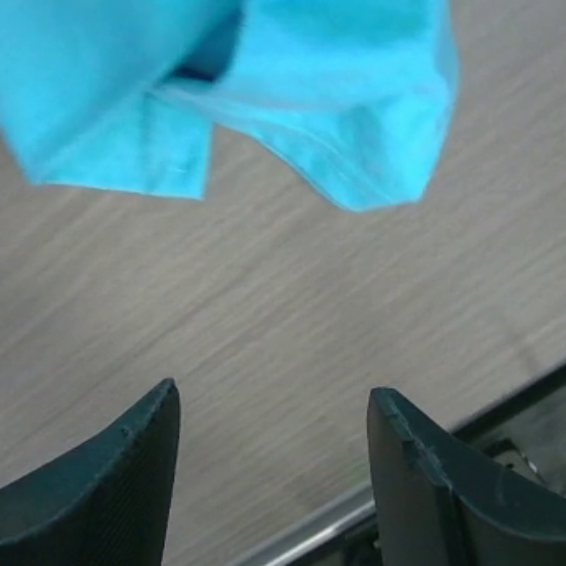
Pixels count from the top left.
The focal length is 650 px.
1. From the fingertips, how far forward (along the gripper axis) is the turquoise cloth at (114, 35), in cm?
about 9.6 cm
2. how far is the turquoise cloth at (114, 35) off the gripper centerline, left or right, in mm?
left by 46 mm
